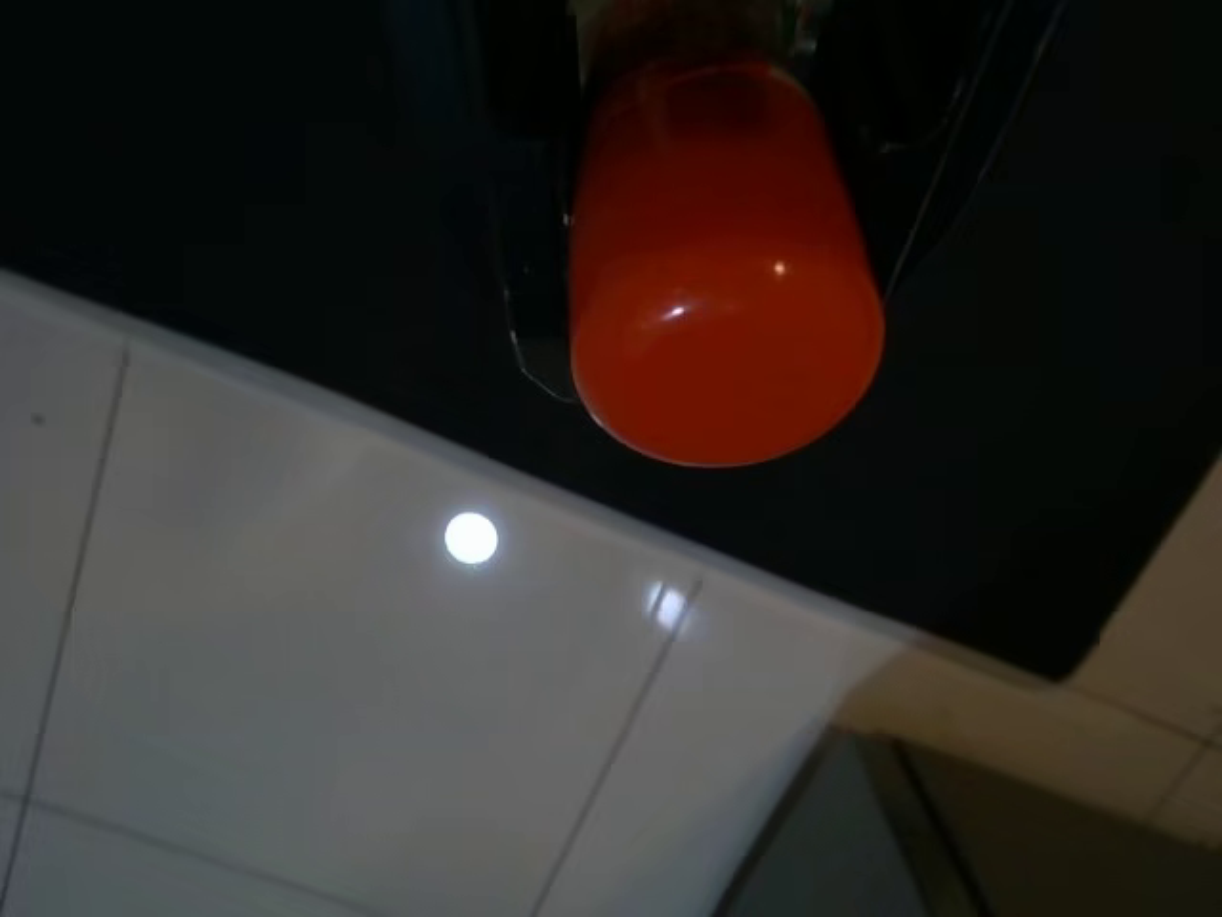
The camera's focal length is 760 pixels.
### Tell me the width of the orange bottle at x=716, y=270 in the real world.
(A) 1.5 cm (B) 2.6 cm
(B)

